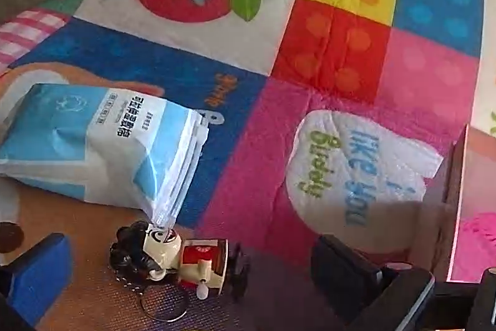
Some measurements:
> To blur out the part of the box located at [487, 176] for privacy, which half of the image should I blur, left or right? Return JSON.
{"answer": "right"}
> Measuring x from the photo's centre, increasing to the right, is the box located at [487, 176]'s horizontal error negative or positive? Return JSON.
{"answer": "positive"}
